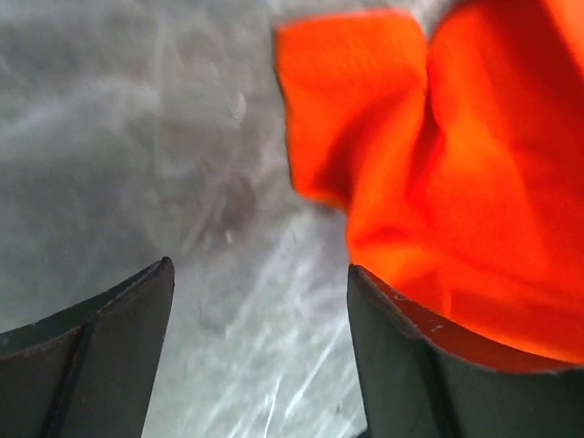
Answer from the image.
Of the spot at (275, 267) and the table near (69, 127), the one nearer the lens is the table near (69, 127).
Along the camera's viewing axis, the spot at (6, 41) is 3.8 inches out.
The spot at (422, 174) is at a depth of 8.2 inches.
